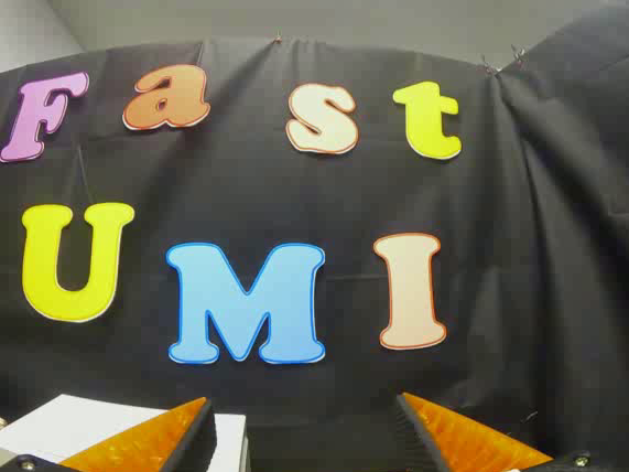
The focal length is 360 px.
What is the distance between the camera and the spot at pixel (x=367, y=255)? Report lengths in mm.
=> Looks like 804 mm.
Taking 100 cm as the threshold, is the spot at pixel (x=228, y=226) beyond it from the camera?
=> No
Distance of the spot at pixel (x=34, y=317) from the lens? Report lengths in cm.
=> 61 cm.
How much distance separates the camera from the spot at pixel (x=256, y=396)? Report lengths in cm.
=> 70 cm or so.
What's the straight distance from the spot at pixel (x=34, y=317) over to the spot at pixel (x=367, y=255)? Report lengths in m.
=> Approximately 0.82 m.
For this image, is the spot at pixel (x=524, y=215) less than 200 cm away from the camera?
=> Yes
